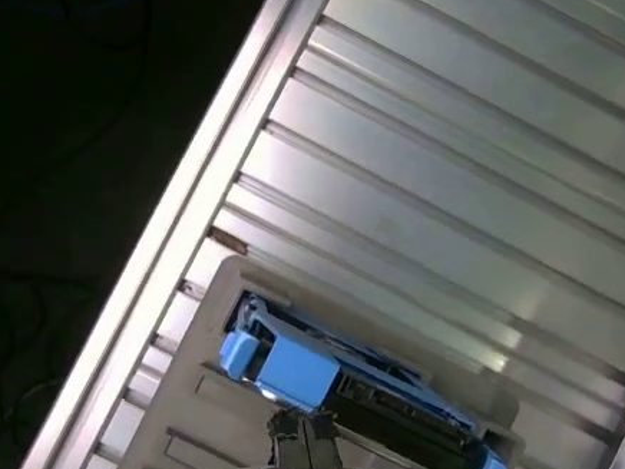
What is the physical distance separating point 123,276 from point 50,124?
0.93m

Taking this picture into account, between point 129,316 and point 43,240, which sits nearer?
point 129,316

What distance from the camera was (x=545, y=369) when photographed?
0.40 meters

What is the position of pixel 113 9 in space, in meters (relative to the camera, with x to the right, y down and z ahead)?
(-0.423, -0.481, 1.163)

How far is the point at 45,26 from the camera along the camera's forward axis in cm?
114.2

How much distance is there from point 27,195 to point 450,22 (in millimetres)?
1021

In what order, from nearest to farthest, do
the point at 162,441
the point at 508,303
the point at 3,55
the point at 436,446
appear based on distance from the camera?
the point at 436,446, the point at 162,441, the point at 508,303, the point at 3,55

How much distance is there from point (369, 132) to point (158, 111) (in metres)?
0.89

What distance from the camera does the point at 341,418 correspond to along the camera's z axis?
0.22m

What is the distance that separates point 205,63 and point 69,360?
69.2cm

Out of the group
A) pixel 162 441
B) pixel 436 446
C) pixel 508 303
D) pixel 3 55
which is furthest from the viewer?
pixel 3 55

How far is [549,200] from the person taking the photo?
39.6 cm

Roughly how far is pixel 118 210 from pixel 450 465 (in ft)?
3.46

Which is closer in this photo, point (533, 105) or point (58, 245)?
point (533, 105)

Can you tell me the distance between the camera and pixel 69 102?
1149 millimetres

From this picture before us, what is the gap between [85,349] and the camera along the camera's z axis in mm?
358

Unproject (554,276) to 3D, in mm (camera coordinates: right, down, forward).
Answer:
(161, 28, 396)

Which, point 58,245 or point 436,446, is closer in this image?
point 436,446

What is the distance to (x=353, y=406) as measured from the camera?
22.2 centimetres

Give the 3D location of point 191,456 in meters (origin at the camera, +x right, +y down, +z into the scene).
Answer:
(-0.076, 0.138, 0.350)

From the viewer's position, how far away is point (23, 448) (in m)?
1.15

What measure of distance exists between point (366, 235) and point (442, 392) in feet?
0.37

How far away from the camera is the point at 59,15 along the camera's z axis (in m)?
1.15
